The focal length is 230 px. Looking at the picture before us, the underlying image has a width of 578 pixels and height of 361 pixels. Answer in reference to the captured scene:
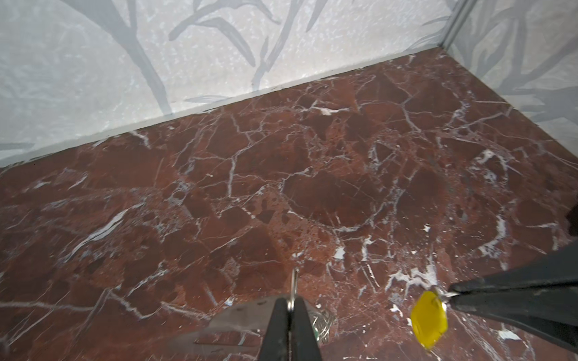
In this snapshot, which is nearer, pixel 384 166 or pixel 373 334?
pixel 373 334

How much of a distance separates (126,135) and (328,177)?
40.4cm

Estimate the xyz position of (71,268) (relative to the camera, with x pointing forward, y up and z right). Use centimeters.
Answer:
(33.0, -11.9, -31.3)

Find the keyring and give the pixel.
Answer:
(295, 283)

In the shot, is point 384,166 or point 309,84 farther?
point 309,84

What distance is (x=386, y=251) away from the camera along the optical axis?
0.360 metres

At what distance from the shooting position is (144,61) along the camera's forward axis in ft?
1.378

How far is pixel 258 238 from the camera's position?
363 mm

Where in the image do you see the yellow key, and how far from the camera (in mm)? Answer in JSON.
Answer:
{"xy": [428, 319], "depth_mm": 148}

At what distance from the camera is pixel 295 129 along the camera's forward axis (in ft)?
1.577

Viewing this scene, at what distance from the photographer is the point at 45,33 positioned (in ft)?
1.113

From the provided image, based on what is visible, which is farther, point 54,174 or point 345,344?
point 54,174

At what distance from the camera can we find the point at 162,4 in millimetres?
373

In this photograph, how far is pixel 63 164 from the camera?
16.44 inches

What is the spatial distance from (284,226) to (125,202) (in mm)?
269

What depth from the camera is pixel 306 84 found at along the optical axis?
0.557m

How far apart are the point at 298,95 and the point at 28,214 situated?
1.725 ft

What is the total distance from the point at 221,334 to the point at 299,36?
0.546 meters

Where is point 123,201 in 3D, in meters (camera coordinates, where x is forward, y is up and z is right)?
(0.385, -0.032, -0.277)
